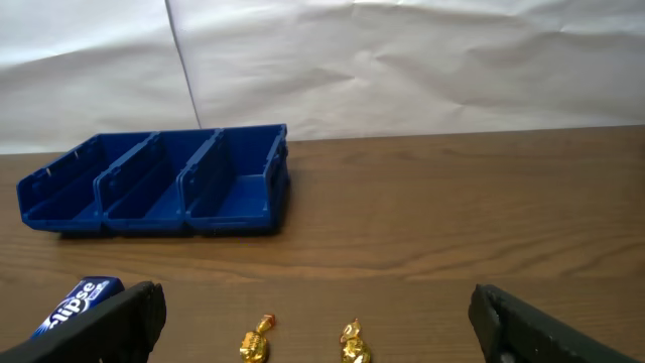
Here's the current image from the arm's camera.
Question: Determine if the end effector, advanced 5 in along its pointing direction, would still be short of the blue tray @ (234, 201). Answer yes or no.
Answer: yes

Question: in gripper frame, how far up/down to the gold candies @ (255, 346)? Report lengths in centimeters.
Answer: down 15.9 cm

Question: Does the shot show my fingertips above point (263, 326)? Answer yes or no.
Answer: yes

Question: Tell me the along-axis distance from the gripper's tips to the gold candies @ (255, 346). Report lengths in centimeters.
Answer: 9.2 cm

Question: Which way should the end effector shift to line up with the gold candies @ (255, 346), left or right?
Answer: left

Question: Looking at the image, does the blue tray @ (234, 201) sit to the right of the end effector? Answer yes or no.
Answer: no

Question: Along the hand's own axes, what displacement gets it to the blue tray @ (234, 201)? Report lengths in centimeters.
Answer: left 12.4 cm; down 16.0 cm; forward 31.0 cm

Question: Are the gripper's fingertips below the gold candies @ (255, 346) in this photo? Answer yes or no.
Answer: no

